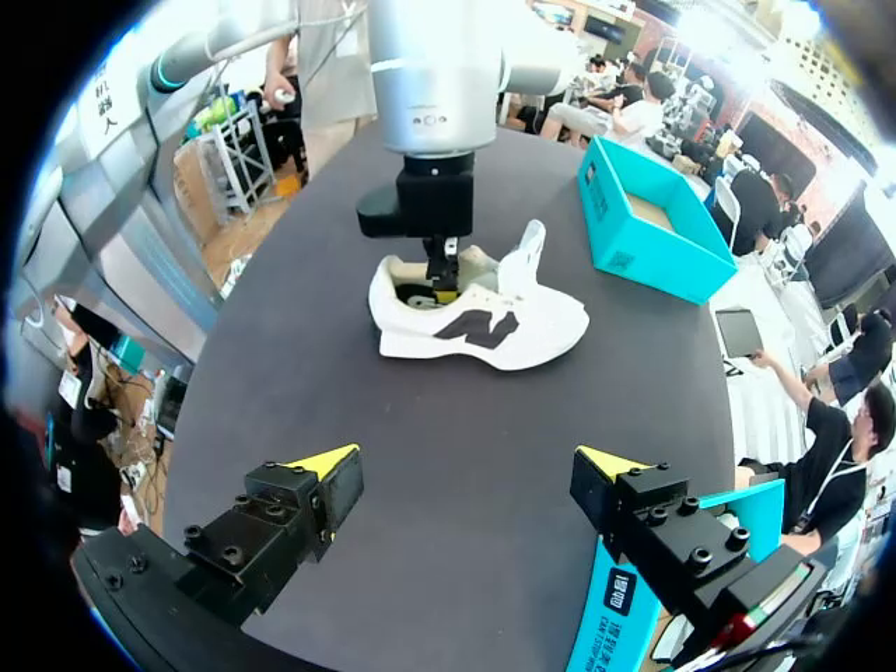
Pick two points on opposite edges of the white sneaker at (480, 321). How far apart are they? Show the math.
Actual size ≈ 14.0 cm
Endpoints: (463, 253), (491, 365)
Apparent size = √((491 - 463)² + (365 - 253)²) = 115 px
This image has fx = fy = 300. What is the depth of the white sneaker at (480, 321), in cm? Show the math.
Depth = focal length × actual size / apparent size = 300 × 14.0 / 115 = 36.5 cm
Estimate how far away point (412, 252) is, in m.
0.468
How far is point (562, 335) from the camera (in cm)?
36.5
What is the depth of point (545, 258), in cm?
49.9
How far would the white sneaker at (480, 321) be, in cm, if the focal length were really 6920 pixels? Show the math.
Depth = focal length × actual size / apparent size = 6920 × 14.0 / 115 = 842.4 cm
